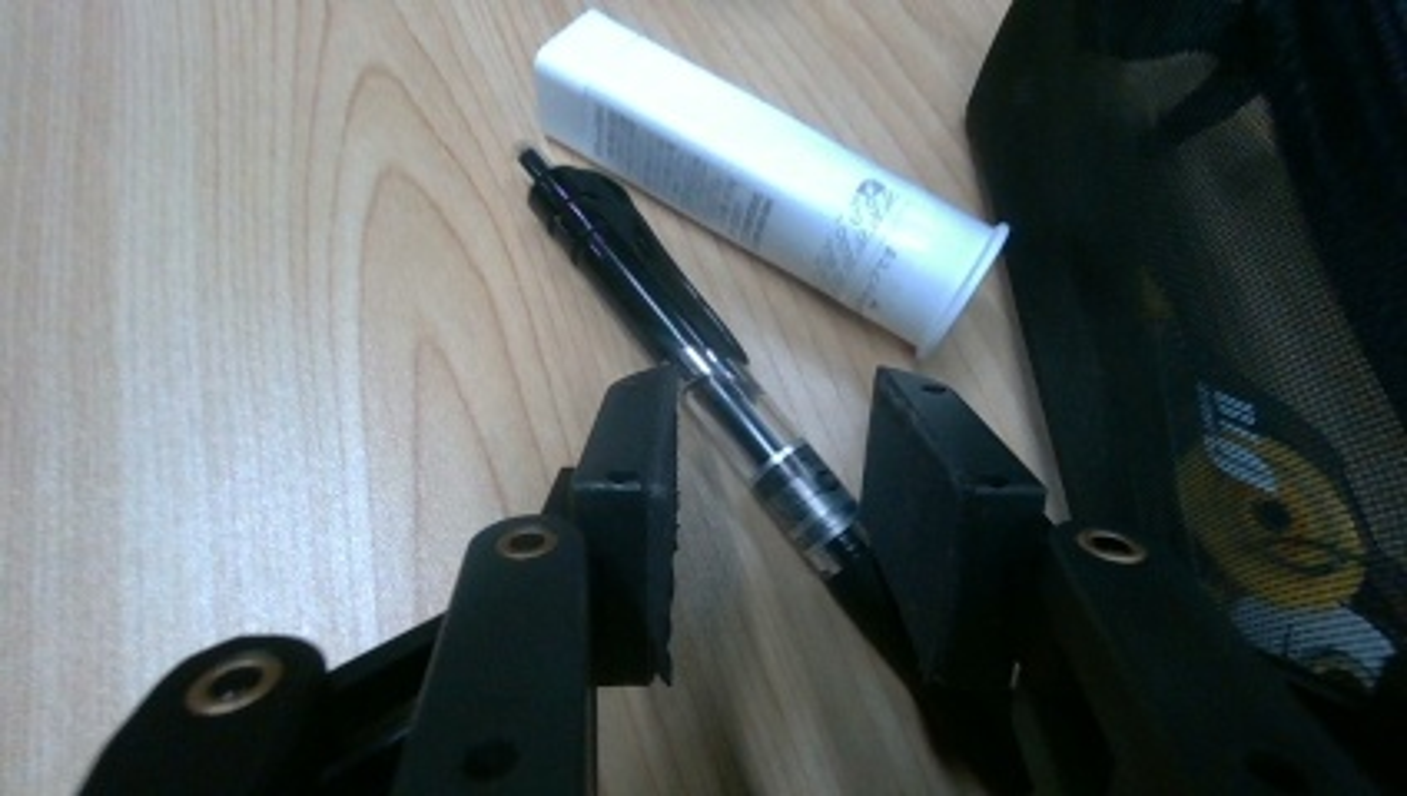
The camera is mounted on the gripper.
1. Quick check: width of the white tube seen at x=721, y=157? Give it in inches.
Something like 0.9in.
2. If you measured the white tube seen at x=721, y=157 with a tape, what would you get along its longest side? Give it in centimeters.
I make the white tube seen at x=721, y=157 about 8.7cm.
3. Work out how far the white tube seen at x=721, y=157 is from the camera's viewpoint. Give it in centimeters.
About 12.6cm from the camera.
